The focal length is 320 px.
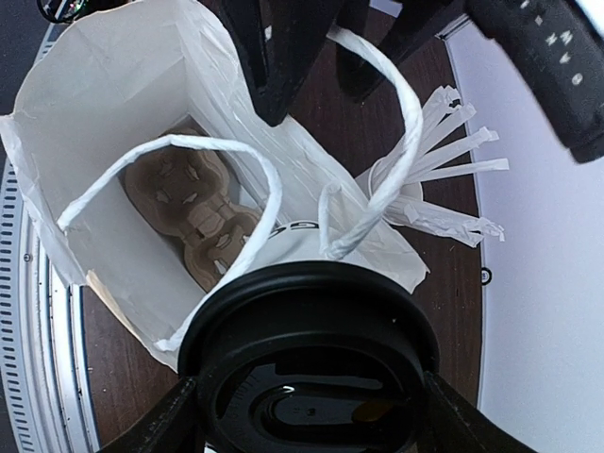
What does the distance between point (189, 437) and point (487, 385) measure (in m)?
0.730

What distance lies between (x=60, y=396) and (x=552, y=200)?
33.31 inches

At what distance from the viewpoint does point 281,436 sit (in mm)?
83

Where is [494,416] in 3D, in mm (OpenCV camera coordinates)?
(421, 430, 540)

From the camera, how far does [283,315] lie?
0.256ft

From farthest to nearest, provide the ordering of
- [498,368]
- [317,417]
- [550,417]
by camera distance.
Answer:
[498,368], [550,417], [317,417]

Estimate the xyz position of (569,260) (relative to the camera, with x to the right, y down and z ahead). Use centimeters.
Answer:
(48.4, 6.6, 44.9)

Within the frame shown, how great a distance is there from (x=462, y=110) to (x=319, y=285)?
0.308 m

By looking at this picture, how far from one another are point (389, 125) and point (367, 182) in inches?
8.93

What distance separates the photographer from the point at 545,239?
0.500 m

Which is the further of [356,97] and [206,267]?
[206,267]

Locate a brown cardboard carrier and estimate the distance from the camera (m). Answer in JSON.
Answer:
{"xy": [193, 212], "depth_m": 0.383}

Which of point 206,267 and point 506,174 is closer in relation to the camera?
point 206,267

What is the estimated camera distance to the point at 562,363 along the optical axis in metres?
0.428

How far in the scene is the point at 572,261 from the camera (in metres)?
0.442

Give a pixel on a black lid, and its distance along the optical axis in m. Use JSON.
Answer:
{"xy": [307, 368], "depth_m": 0.078}

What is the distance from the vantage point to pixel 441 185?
57.8 cm

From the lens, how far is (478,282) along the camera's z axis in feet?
1.940

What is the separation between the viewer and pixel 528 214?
0.538 m
